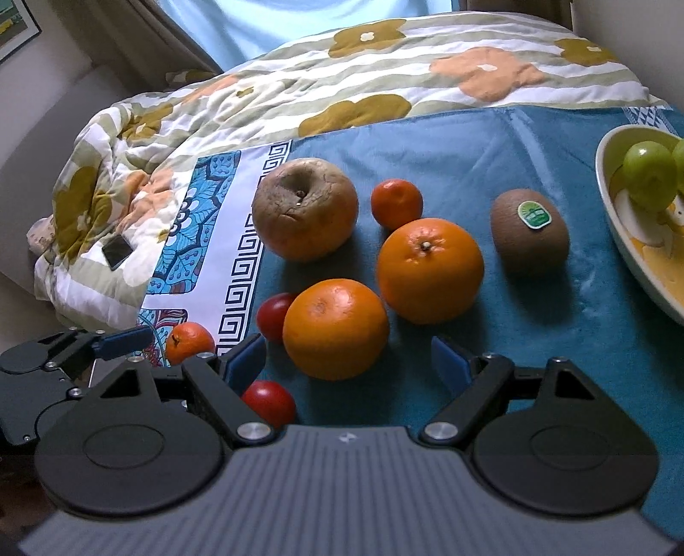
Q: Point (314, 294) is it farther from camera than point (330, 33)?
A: no
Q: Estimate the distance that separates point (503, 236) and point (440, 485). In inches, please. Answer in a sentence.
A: Point (503, 236) and point (440, 485) are 6.3 in apart.
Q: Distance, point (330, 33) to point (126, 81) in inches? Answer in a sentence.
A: The real-world distance between point (330, 33) and point (126, 81) is approximately 42.4 in.
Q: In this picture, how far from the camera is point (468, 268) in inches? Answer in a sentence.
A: Judging by eye, point (468, 268) is 6.1 in from the camera.
